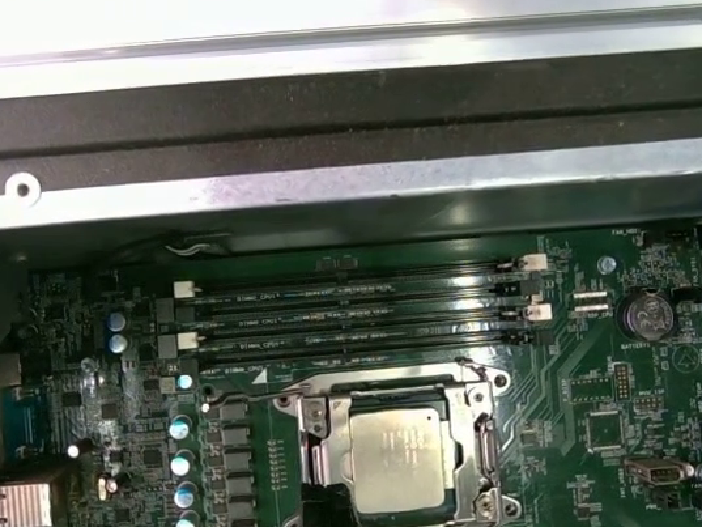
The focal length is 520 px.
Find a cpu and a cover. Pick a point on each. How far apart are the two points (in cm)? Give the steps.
Cpu: at (398, 460), depth: about 21.4 cm
Cover: at (488, 453), depth: about 21.7 cm
Offset in the image plane: about 3.9 cm
Depth offset = 21.7 - 21.4 = 0.3 cm
Straight-line distance = sqrt(offset in the image plane^2 + depth offset^2) = sqrt(3.9^2 + 0.3^2) = 3.9 cm
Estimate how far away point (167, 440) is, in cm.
22.1
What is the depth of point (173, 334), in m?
0.221
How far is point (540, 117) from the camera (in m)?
0.076
